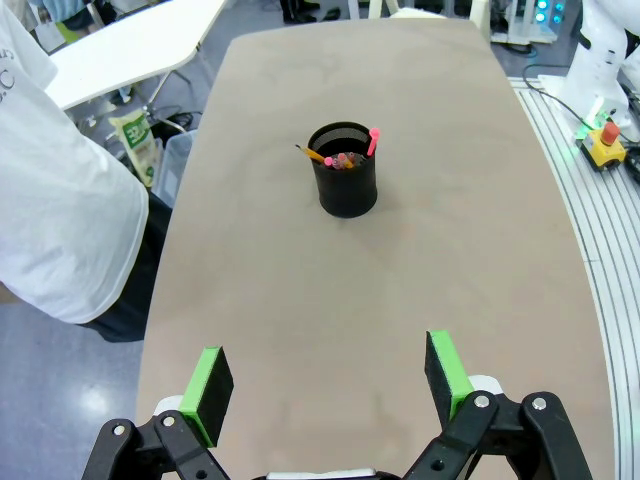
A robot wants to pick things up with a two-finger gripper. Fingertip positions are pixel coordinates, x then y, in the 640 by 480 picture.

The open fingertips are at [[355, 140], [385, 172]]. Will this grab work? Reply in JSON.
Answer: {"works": true}

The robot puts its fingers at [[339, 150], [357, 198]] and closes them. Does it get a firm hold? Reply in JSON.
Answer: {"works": true}

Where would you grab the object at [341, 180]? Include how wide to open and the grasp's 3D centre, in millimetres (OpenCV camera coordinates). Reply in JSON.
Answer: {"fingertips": [[307, 165], [377, 176]], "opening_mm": 90, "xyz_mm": [26, -93, 438]}

